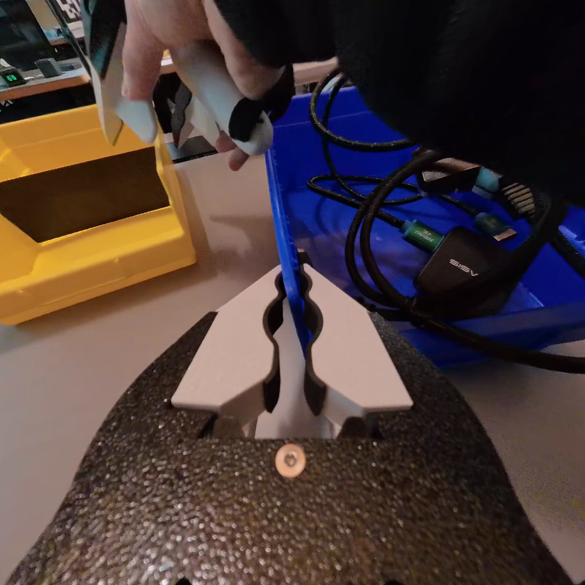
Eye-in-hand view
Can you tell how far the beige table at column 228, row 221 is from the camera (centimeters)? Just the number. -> 31.8
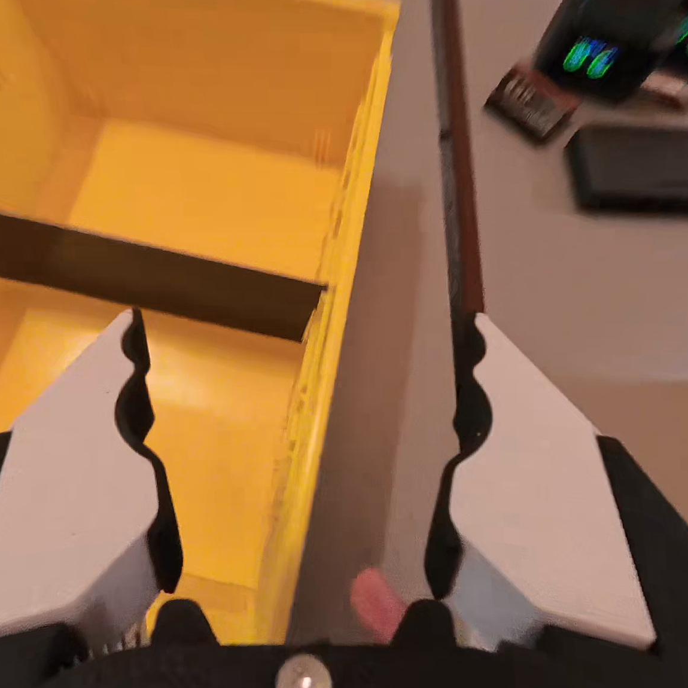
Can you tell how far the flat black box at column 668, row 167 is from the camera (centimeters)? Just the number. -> 34.9
